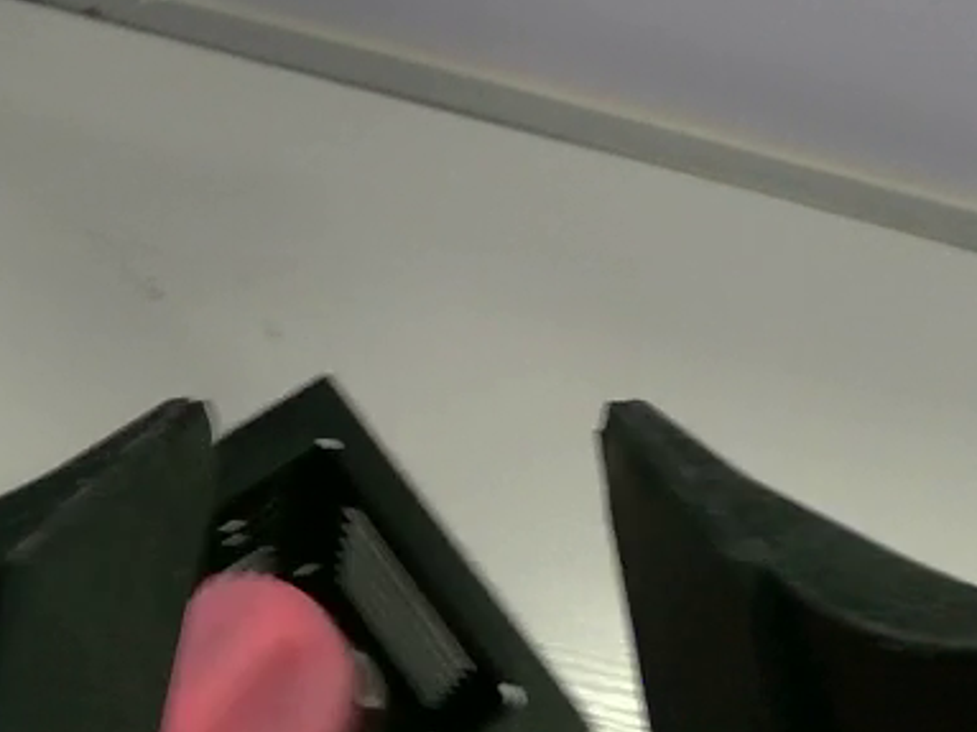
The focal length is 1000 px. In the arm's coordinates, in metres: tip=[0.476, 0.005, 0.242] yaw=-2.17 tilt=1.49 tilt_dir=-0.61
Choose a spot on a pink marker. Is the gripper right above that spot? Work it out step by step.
Pink marker: at (264, 710)
Spot straight below the gripper: (338, 728)
Offset right in the picture ≈ -0.020 m
Offset up in the picture ≈ -0.027 m
Picture right, in the arm's axes = (cos(yaw), sin(yaw)) = (cos(-2.17), sin(-2.17)) = (-0.564, -0.826)
Picture up, in the arm's axes = (-sin(yaw), cos(yaw)) = (0.826, -0.564)
Move = offset right × picture right + offset up × picture up = -0.020 × (-0.564, -0.826) + (-0.027) × (0.826, -0.564) = (-0.011, 0.032) m
Target = tip + move = (0.476, 0.005) + (-0.011, 0.032) = (0.465, 0.037) m
Length of the move = √((-0.011)² + 0.032²) = 0.034 m
Lined up (within 0.02 m)? 0.034 ≥ 0.02, so no
